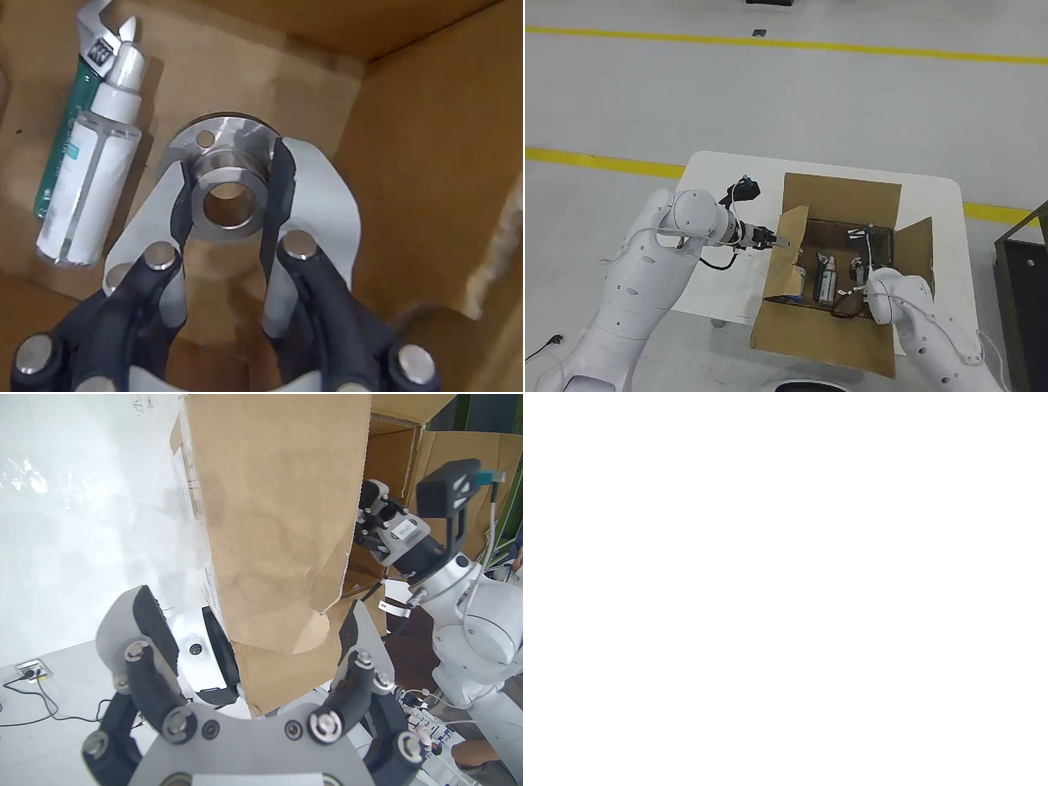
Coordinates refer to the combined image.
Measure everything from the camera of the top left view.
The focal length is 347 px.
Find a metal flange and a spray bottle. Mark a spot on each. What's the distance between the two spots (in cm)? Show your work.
Metal flange: at (219, 138), depth ≈ 13.5 cm
Spray bottle: at (94, 163), depth ≈ 19.5 cm
Gap across the image ≈ 7.4 cm
Depth gap = 19.5 - 13.5 = 6.0 cm
Total distance = sqrt(gap across the image^2 + depth gap^2) = sqrt(7.4^2 + 6.0^2) = 9.5 cm
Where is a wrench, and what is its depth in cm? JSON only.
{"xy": [97, 19], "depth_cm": 21.0}
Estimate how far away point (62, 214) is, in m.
0.199
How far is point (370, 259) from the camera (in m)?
0.135
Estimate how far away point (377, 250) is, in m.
0.131
